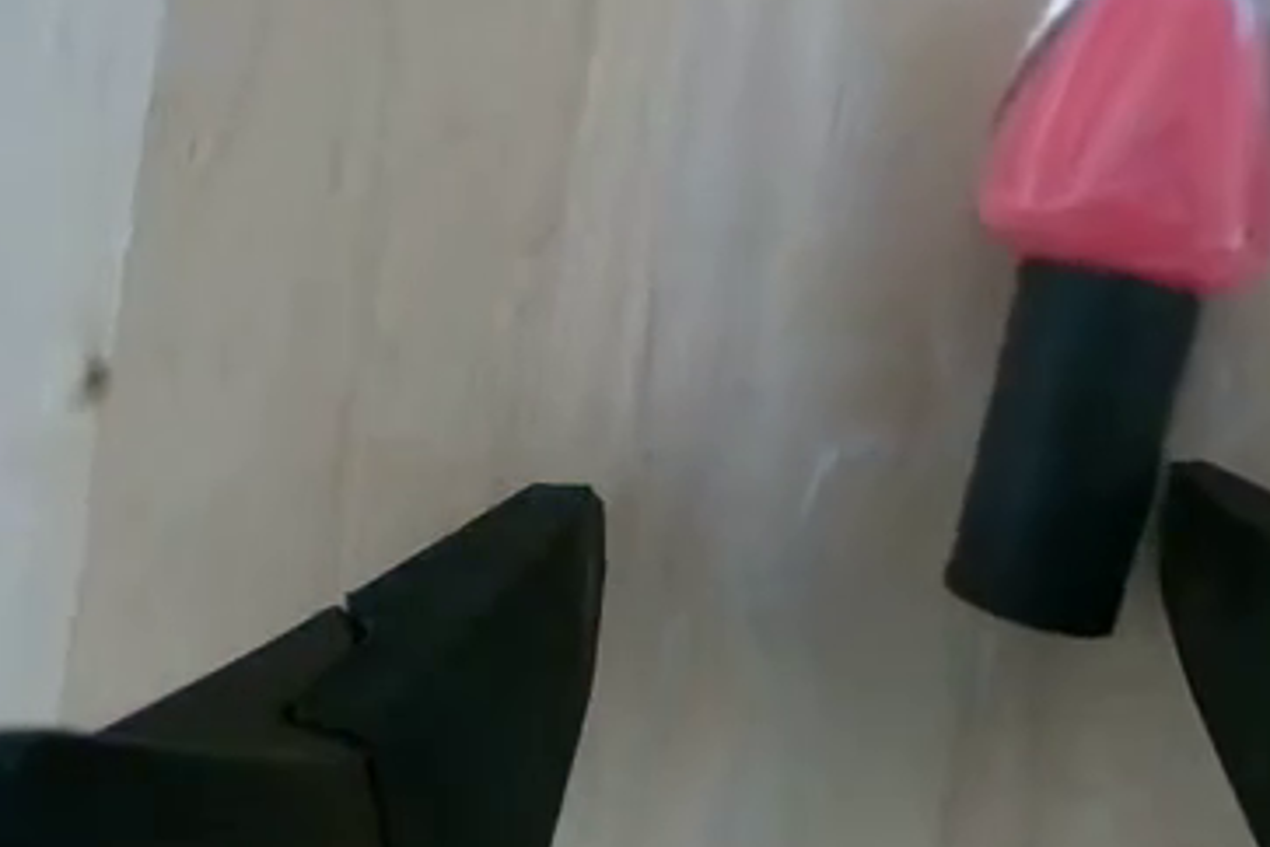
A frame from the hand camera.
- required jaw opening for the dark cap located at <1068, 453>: 0.6 inches
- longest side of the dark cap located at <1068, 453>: 1.2 inches
